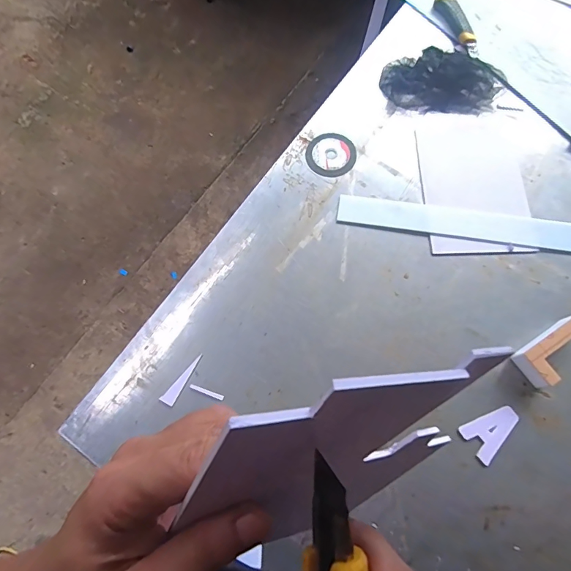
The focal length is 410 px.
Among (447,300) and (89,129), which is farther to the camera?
(89,129)

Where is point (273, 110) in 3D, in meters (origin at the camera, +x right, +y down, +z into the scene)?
(-0.050, -0.724, 1.691)

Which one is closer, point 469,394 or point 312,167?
point 469,394

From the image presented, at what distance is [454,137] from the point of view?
29.23 inches

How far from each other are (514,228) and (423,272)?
174mm

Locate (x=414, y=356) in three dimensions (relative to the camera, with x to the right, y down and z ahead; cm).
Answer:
(19.7, 10.8, 62.5)

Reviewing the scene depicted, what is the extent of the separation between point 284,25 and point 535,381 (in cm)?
185.1

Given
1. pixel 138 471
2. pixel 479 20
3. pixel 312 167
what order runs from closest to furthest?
pixel 138 471 → pixel 312 167 → pixel 479 20

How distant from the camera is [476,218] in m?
0.689

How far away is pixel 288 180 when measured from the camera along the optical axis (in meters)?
0.723

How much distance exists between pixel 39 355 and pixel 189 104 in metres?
1.150

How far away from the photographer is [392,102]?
0.772 m

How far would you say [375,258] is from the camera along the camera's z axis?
2.209 ft

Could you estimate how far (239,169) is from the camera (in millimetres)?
1613

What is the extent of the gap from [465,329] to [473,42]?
1.835ft

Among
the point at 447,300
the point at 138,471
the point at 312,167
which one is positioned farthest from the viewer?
the point at 312,167

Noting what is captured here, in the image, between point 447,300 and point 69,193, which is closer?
point 447,300

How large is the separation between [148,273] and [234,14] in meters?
1.282

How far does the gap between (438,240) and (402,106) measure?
11.05 inches

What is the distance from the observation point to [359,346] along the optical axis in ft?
2.059

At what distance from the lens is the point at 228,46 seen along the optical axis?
181.9cm

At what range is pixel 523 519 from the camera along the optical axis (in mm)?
545

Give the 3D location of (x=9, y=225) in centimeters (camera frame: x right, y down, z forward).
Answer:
(-109.5, -23.7, 162.5)
